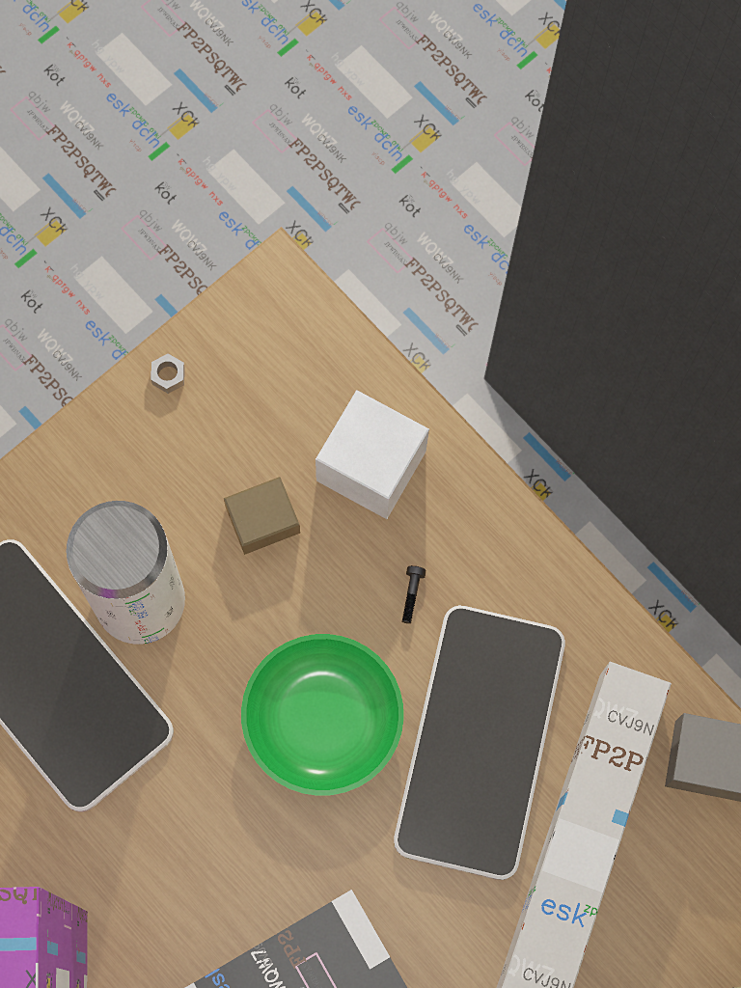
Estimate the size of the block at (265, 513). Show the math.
Actual size ≈ 3.5 cm
Endpoints: (234, 526), (290, 504)
Size in pixels = √((290 − 234)² + (526 − 504)²) = 60 px
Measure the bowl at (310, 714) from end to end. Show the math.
Actual size ≈ 9.2 cm
Endpoints: (241, 714), (402, 714)
Size in pixels = 402 − 241 = 161 px
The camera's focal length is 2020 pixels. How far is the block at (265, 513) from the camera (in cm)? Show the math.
Distance from the camera = focal length × actual size / size in pixels = 2020 × 3.5 / 60 = 117.8 cm
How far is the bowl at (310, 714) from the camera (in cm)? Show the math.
Distance from the camera = focal length × actual size / size in pixels = 2020 × 9.2 / 161 = 115.4 cm
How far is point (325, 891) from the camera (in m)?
1.142
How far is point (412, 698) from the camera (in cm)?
117.1
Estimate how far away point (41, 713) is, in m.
1.157
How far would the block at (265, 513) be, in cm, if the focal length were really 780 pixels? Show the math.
Distance from the camera = focal length × actual size / size in pixels = 780 × 3.5 / 60 = 45.5 cm
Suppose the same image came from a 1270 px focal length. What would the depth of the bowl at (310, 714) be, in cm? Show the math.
Distance from the camera = focal length × actual size / size in pixels = 1270 × 9.2 / 161 = 72.6 cm
